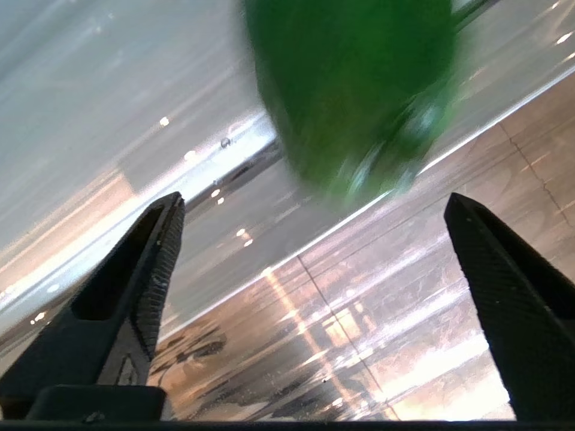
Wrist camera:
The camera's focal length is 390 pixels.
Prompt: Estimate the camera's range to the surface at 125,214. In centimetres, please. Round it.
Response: 22 cm

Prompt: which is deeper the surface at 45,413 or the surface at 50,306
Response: the surface at 50,306

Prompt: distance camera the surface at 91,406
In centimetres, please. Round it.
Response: 6 cm

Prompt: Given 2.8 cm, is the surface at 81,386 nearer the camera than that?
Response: nope

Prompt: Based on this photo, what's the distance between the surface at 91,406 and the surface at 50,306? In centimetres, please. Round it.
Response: 21 cm

